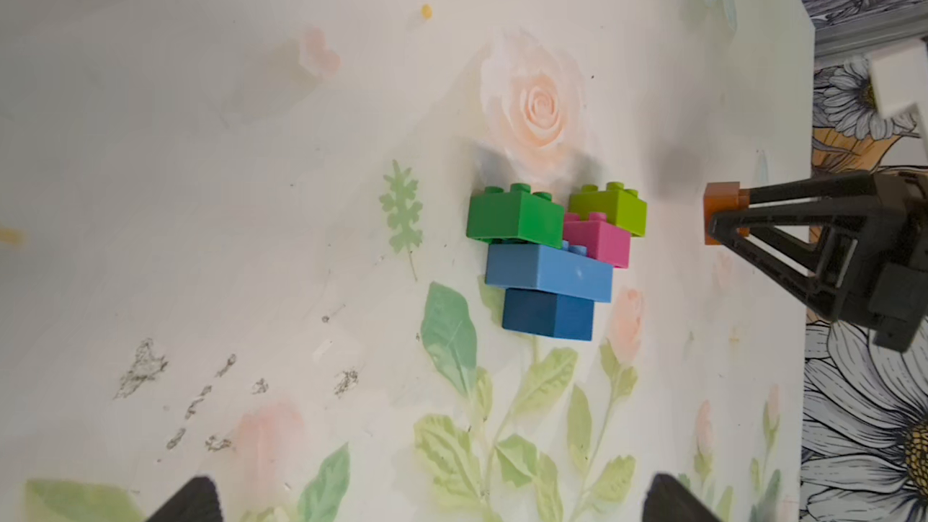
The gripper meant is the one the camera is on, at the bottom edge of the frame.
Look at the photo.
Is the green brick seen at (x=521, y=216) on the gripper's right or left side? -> From what I can see, right.
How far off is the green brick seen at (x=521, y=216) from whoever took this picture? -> 8.4 inches from the camera.
